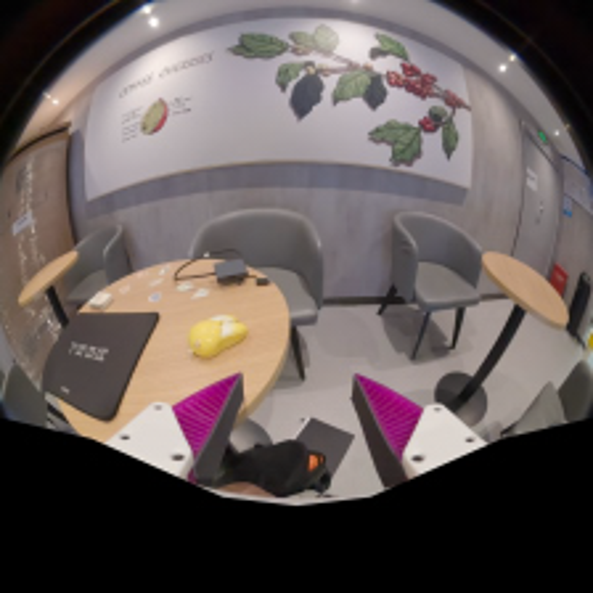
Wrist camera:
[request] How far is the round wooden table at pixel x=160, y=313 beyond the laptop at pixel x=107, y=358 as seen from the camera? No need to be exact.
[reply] Roughly 0.12 m.
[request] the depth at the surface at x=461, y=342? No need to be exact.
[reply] That's 1.40 m.
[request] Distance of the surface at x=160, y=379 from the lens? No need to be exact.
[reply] It's about 0.27 m away.
